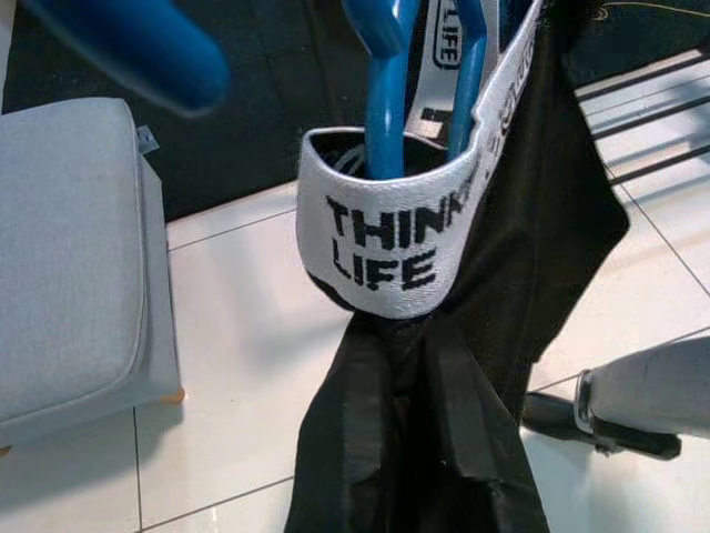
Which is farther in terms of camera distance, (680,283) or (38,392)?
(680,283)

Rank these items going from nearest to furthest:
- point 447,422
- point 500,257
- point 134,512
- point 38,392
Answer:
point 447,422, point 500,257, point 38,392, point 134,512

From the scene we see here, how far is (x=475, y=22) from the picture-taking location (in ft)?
0.300

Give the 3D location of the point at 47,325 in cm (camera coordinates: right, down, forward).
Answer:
(-36.6, 7.0, 52.6)

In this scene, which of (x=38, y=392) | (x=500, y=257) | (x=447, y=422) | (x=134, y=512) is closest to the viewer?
(x=447, y=422)

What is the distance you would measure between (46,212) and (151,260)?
0.480ft

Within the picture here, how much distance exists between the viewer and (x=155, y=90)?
77 mm

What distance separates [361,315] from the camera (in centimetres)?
8.4

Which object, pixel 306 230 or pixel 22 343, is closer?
pixel 306 230

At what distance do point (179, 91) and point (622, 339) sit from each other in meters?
0.867

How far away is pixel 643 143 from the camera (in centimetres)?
95.6

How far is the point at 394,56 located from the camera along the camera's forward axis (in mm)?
67

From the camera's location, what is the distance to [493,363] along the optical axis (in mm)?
108

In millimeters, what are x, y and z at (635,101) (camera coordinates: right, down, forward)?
(621, -371, 1012)

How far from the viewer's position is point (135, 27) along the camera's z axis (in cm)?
7.2

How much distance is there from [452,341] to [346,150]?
0.123ft

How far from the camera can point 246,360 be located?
82.0 centimetres

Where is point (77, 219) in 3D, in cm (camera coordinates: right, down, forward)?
(-37.9, -6.3, 60.3)

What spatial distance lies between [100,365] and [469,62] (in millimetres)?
548

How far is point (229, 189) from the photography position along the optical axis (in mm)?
1003

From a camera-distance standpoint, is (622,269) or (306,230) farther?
(622,269)

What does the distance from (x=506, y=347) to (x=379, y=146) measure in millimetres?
63

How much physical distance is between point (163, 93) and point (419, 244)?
0.051 meters
